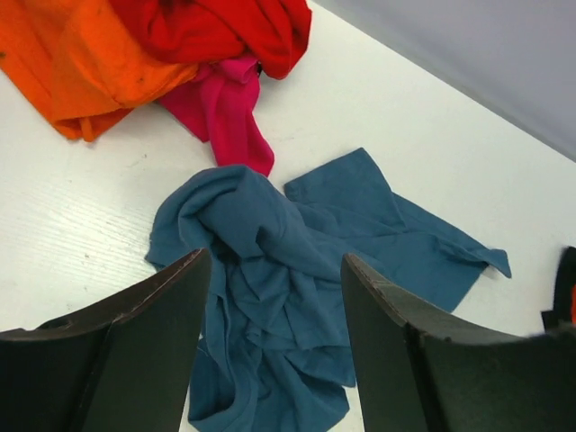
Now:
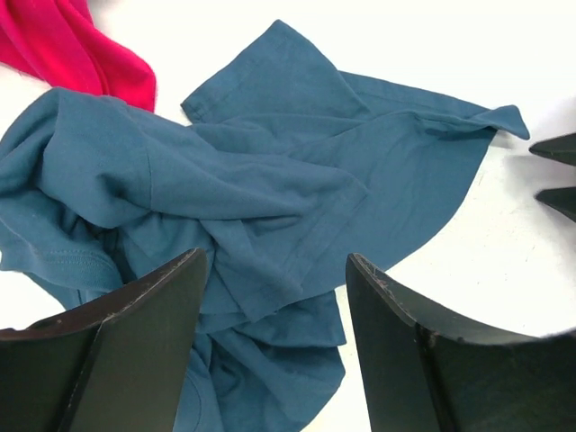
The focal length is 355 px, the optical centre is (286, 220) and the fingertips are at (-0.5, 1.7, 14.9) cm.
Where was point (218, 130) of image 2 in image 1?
[306, 210]
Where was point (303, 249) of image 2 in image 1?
[341, 309]
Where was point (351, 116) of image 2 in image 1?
[391, 225]
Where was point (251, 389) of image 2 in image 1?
[276, 403]
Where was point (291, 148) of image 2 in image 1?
[348, 237]
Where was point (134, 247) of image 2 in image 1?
[240, 273]
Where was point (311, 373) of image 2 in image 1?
[327, 401]
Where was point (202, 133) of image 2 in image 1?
[301, 211]
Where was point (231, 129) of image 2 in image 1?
[315, 212]
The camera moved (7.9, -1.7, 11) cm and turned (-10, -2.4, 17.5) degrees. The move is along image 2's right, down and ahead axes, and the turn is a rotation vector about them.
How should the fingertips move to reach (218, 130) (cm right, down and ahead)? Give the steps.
In image 1: (306, 210)
Lens distortion: small
Corrected for the turn = (306, 210) rotated by (10, 2.4, -17.5) degrees = (308, 140)
Shift in x = 308 - 218 = 90 px
Pixels from centre = 308 - 286 = 22 px
Depth = (focal length * move right - pixels from centre * move ahead) / shift = (355 * 7.9 - 22 * 11) / 90 = (2804.5 - 242) / 90 = 2562.5 / 90 = 28.5 cm
Right of the camera = (x - centre x) * depth / focal length = (218 - 286) * 28.5 / 355 = -5.5 cm
Down from the camera = (y - centre y) * depth / focal length = (130 - 220) * 28.5 / 355 = -7.2 cm
Offset = (right, down, depth) - fingertips = (-5.5, -7.2, 28.5) - (-0.5, 1.7, 14.9) = (-5.0, -8.9, 13.6) cm
Between the fingers? no
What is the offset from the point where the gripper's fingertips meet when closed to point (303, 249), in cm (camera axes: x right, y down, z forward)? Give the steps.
In image 1: (341, 309)
Lens distortion: small
Corrected for the turn = (341, 309) rotated by (10, 2.4, -17.5) degrees = (369, 224)
Shift in x = 369 - 303 = 66 px
Pixels from centre = 369 - 286 = 83 px
Depth = (focal length * move right - pixels from centre * move ahead) / shift = (355 * 7.9 - 83 * 11) / 66 = (2804.5 - 913) / 66 = 1891.5 / 66 = 28.7 cm
Right of the camera = (x - centre x) * depth / focal length = (303 - 286) * 28.7 / 355 = 1.4 cm
Down from the camera = (y - centre y) * depth / focal length = (249 - 220) * 28.7 / 355 = 2.3 cm
Offset = (right, down, depth) - fingertips = (1.4, 2.3, 28.7) - (-0.5, 1.7, 14.9) = (1.9, 0.6, 13.8) cm
Between the fingers? no
